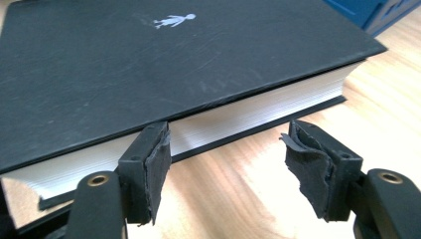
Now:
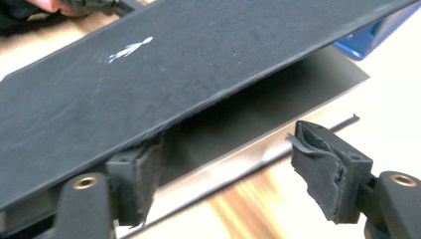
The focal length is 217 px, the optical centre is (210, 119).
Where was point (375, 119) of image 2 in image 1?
[357, 99]
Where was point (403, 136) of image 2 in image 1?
[376, 113]
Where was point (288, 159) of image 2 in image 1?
[289, 121]
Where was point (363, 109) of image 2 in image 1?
[348, 91]
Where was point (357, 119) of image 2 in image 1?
[345, 100]
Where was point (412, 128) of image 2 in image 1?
[382, 109]
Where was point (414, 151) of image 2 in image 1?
[383, 124]
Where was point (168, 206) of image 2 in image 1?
[180, 150]
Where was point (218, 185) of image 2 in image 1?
[229, 136]
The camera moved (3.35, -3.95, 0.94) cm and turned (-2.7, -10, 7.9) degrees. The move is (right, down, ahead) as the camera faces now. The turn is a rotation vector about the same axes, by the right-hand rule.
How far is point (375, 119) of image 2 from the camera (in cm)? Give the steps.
Match in image 1: (357, 99)
Lens distortion: small
Without the rotation = (357, 99) rotated by (2.7, 10, -7.9) degrees = (416, 59)
Disparity in y = 59 − 119 = -60 px
Pixels from centre = 59 − 119 = -60 px
Depth = (focal length × move down − pixels from centre × move ahead) / disparity = (217 × (-3.95) − (-60) × 0.94) / (-60) = (-857.15 − (-56.4)) / (-60) = -800.75 / (-60) = 13.3 cm
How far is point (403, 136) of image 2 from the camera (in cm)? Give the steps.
Match in image 1: (376, 113)
Lens distortion: small
Without the rotation = (376, 113) rotated by (2.7, 10, -7.9) degrees = (443, 71)
Disparity in y = 71 − 136 = -65 px
Pixels from centre = 71 − 119 = -48 px
Depth = (focal length × move down − pixels from centre × move ahead) / disparity = (217 × (-3.95) − (-48) × 0.94) / (-65) = (-857.15 − (-45.12)) / (-65) = -812.03 / (-65) = 12.5 cm
